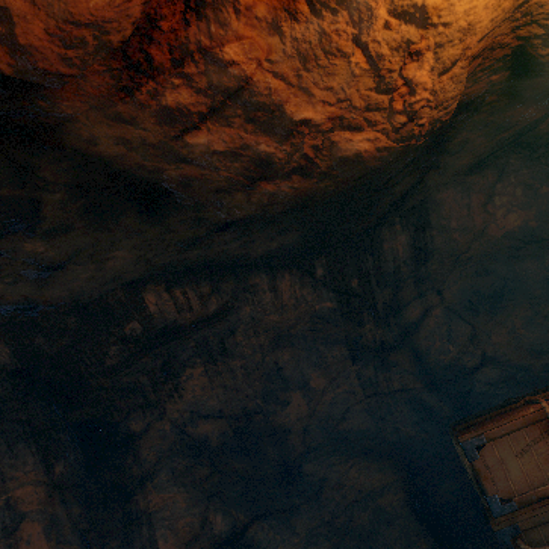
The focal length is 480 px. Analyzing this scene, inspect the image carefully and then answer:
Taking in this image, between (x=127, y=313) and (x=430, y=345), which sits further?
(x=430, y=345)

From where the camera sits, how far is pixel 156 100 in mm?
3971

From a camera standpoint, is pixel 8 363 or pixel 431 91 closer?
pixel 431 91

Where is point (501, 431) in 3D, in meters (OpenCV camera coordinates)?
(2.26, 1.57, 4.38)

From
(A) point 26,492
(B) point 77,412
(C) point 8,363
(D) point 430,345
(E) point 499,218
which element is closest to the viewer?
(A) point 26,492

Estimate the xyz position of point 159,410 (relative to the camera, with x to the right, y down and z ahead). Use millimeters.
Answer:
(-1764, 2190, 7762)

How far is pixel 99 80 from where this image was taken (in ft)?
12.2

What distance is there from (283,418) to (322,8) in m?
6.66

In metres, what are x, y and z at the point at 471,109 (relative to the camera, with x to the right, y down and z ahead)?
(2.40, -1.96, 5.86)

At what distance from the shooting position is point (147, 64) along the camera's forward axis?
3.72m

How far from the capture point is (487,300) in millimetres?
8524

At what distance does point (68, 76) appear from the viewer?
3252 mm

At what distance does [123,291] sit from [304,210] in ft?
8.61

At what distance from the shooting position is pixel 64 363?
6992mm

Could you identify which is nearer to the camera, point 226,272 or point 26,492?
point 26,492

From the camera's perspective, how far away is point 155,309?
697 cm

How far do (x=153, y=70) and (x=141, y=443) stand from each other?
566cm

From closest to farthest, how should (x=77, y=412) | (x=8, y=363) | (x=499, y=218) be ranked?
1. (x=8, y=363)
2. (x=77, y=412)
3. (x=499, y=218)

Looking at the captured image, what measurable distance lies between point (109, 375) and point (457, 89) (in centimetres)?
576

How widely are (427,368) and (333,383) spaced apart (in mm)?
1843

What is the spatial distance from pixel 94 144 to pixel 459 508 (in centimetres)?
703

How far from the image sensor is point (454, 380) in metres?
8.74

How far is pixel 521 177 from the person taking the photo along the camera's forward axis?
7.45 meters
